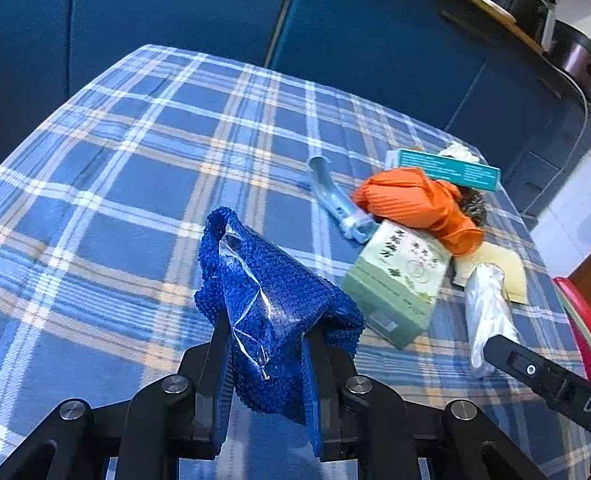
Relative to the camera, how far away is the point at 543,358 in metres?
0.149

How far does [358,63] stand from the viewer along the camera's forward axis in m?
0.603

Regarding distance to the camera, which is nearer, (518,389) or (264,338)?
(264,338)

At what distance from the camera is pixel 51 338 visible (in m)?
0.127

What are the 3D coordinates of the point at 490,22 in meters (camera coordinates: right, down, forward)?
(0.442, -0.470, 0.551)

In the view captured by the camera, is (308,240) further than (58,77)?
No

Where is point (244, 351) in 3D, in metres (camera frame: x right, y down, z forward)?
(-0.015, 0.034, 0.099)

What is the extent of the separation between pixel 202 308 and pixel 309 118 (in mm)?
286

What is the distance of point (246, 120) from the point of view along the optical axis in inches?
12.42

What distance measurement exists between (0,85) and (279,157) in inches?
24.39

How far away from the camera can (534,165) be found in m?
0.934

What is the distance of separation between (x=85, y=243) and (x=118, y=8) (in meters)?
0.501

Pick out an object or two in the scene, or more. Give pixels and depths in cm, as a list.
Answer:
- blue knitted cloth [273,295]: 10.7 cm

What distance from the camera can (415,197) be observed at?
0.219 metres

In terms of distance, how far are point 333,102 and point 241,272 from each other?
36.6 centimetres

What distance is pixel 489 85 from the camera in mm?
681

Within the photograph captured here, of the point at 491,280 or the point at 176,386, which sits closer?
the point at 176,386

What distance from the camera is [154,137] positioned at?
0.829 feet
